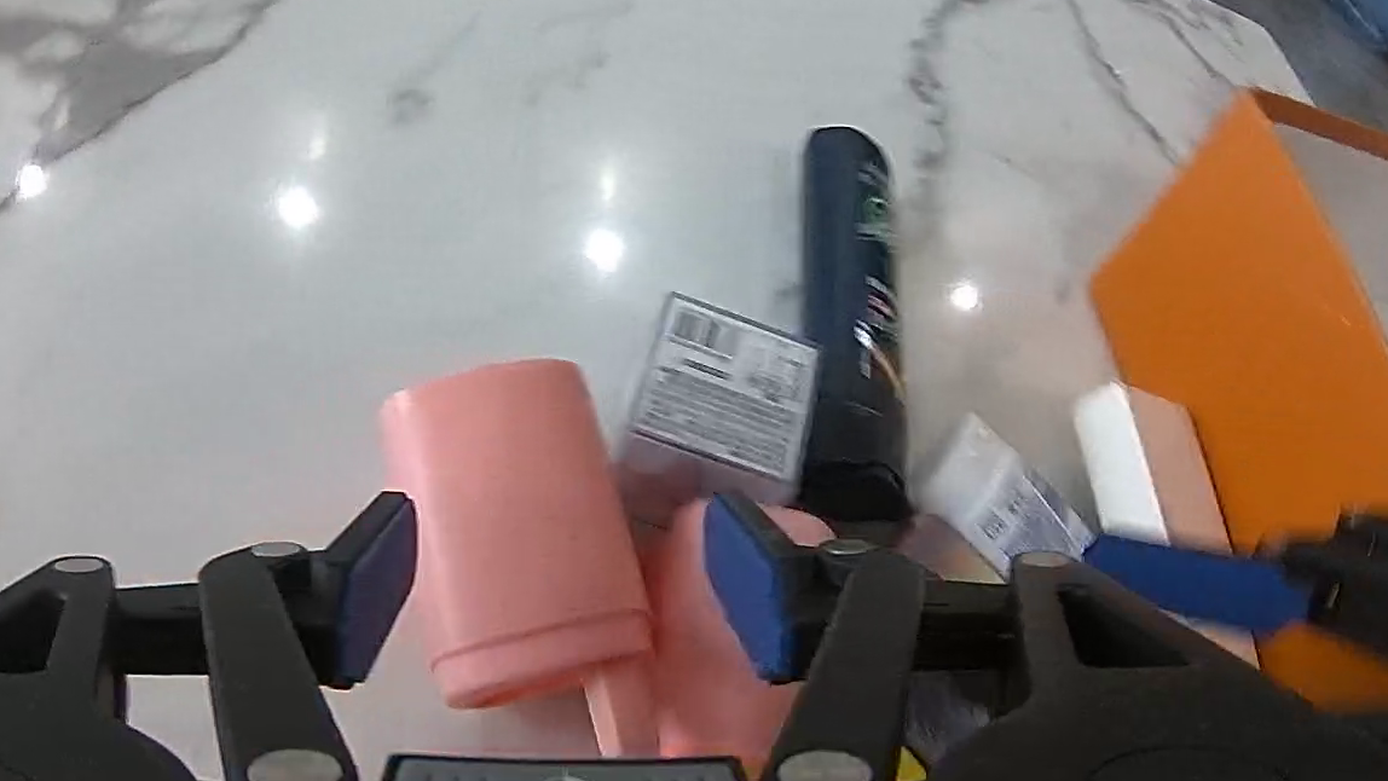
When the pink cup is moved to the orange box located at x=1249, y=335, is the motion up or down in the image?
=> up
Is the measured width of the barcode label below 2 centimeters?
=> no
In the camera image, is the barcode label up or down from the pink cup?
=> up
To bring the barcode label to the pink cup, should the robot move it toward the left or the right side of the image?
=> left
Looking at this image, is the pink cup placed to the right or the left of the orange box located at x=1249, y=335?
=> left
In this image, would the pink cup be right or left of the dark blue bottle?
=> left
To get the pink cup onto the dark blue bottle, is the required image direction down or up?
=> up
